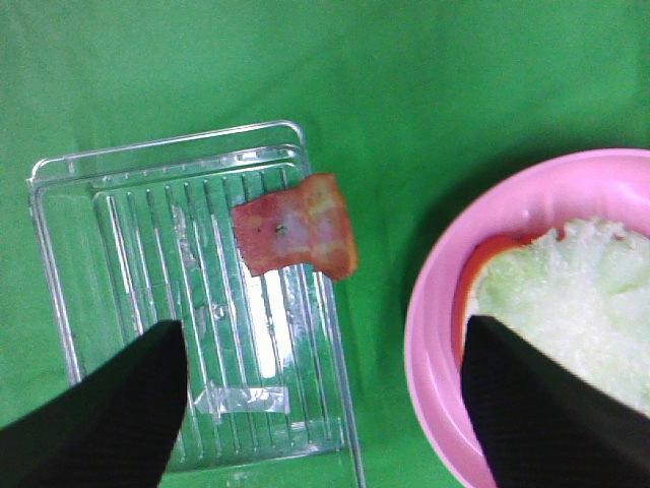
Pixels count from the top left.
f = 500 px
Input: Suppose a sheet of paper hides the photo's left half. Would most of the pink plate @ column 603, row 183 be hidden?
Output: no
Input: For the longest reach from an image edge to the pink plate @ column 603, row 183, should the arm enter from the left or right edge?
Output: left
